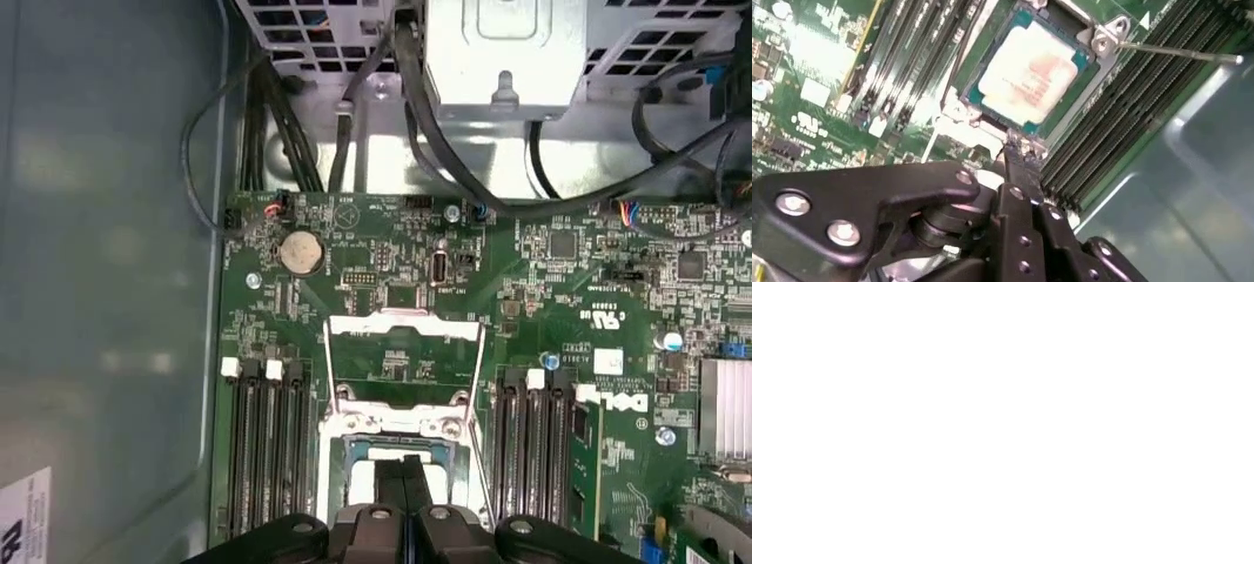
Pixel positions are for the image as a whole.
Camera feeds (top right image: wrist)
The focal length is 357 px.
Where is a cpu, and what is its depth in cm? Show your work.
Location: (1030, 69)
Edge pixels: (1000, 115), (1055, 36)
Size in the image = sqrt((1055 - 1000)^2 + (115 - 36)^2) = 96 px
True size ≈ 4.9 cm
Distance = focal length * true size / size in the image = 357 * 4.9 / 96 = 18.2 cm
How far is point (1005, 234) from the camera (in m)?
0.09
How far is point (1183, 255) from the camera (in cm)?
17.1
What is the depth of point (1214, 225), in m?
0.16
